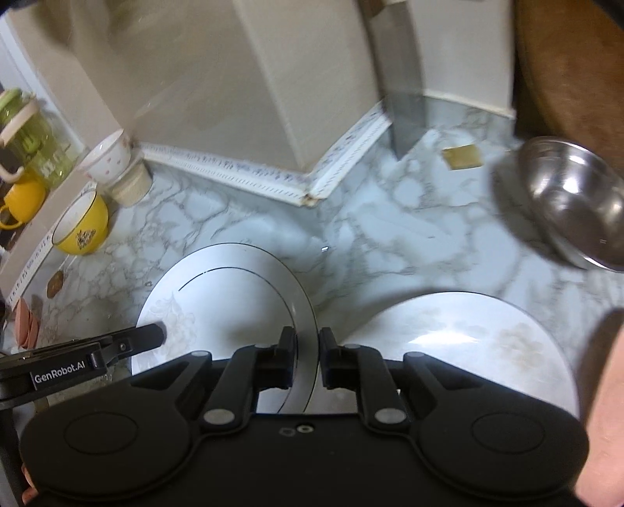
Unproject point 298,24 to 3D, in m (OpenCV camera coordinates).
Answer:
(-0.005, -0.186, 0.167)

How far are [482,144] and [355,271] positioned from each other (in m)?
0.262

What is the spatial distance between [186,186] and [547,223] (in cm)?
48.5

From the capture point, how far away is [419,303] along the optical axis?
20.1 cm

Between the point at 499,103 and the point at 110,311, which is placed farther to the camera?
the point at 110,311

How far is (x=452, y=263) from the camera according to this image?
0.813 feet

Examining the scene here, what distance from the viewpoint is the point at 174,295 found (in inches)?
7.73

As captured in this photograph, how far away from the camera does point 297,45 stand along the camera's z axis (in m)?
0.177

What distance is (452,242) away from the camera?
0.853 feet

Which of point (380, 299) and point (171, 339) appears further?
point (380, 299)

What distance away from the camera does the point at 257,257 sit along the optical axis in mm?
188

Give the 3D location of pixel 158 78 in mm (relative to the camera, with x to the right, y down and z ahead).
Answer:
(-165, -208, 244)

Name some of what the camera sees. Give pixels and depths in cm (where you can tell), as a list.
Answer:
- steel bowl [566,203]
- beige cup [131,183]: 45.2 cm
- floral white bowl [107,156]: 38.0 cm
- yellow bowl [80,230]: 37.5 cm

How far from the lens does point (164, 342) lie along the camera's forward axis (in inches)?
7.13

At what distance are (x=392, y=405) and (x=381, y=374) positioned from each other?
0.057ft

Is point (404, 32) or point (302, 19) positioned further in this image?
point (404, 32)

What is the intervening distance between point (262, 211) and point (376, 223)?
0.130m

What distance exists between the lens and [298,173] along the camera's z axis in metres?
0.257
